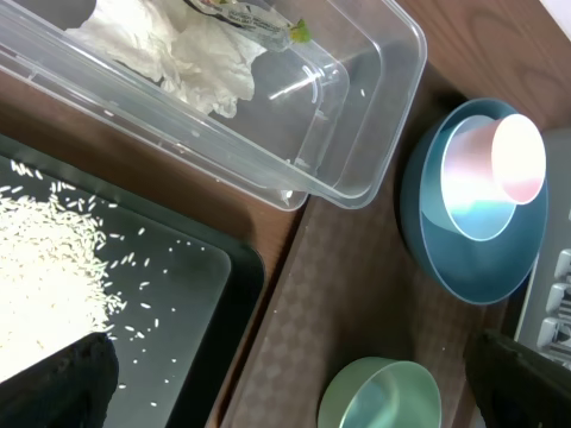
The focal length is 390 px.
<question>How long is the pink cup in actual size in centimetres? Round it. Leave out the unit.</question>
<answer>9</answer>
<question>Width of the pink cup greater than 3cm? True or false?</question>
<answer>true</answer>
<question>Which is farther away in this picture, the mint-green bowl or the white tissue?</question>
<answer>mint-green bowl</answer>
